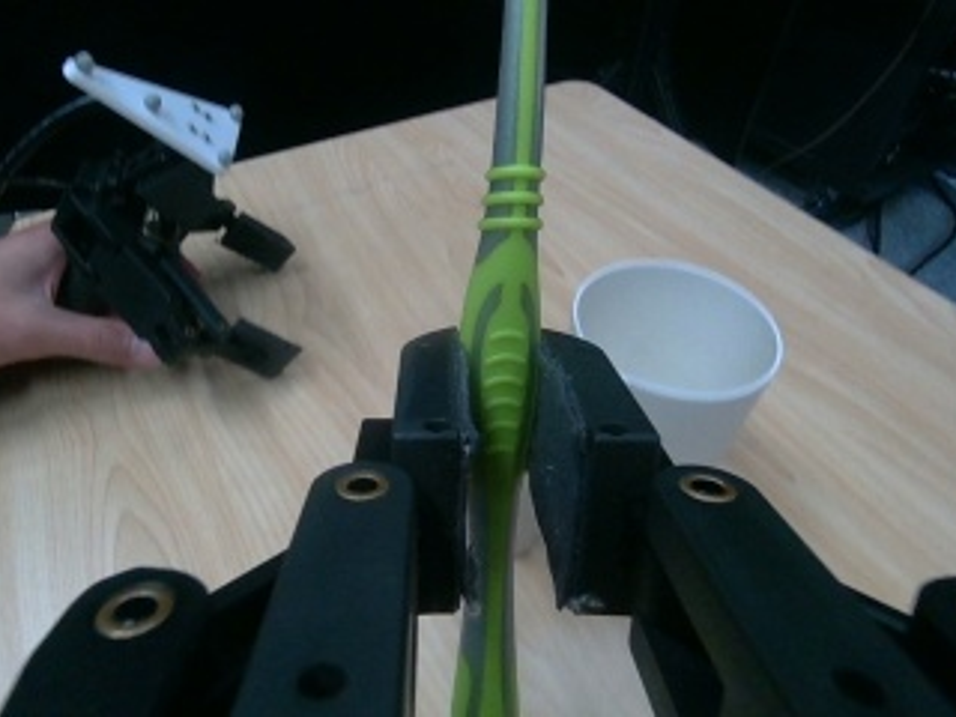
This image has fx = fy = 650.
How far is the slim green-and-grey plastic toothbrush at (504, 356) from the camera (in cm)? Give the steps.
Physical size: about 1.0 cm
Opposite edges: (466, 356), (535, 357)
Apparent size = sqrt((535 - 466)^2 + (357 - 356)^2) = 69 px
Depth = focal length * physical size / apparent size = 650 * 1.0 / 69 = 9.4 cm
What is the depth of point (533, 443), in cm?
9.7
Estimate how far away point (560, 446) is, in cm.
8.3
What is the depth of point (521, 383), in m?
0.096
